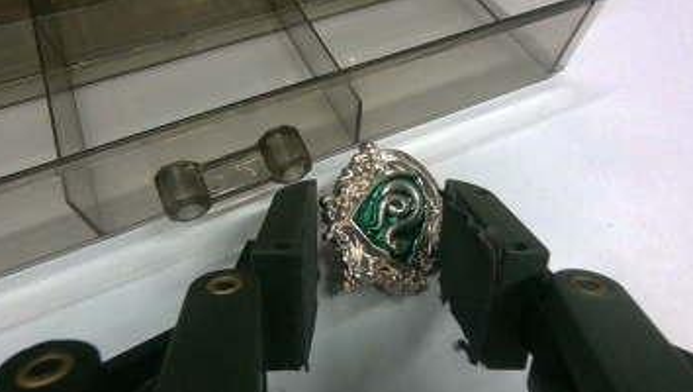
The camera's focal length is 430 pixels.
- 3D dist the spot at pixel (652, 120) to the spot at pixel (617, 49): 3.4 cm
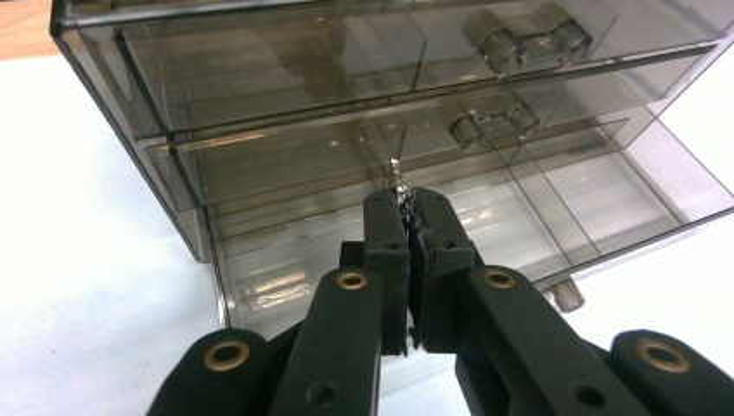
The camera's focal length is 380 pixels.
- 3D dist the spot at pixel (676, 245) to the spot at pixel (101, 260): 26.7 cm
